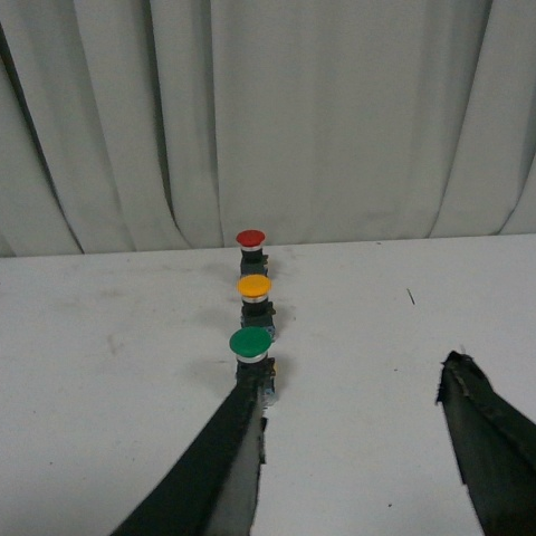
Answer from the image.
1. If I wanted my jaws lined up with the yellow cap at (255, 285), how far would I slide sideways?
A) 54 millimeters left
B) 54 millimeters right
A
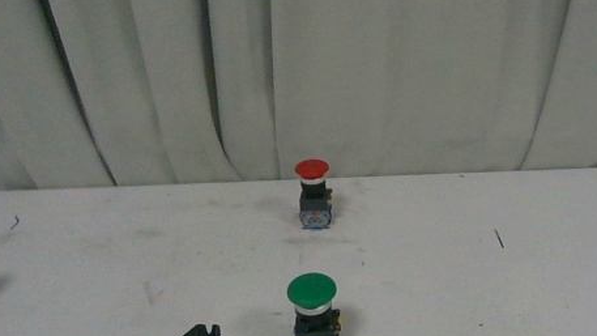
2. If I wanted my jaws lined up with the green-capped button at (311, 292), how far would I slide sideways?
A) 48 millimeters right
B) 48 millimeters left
B
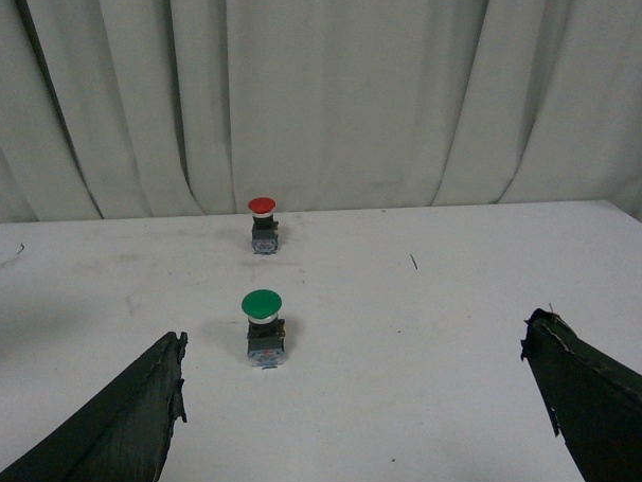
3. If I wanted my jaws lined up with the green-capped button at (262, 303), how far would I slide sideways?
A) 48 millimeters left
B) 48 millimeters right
A
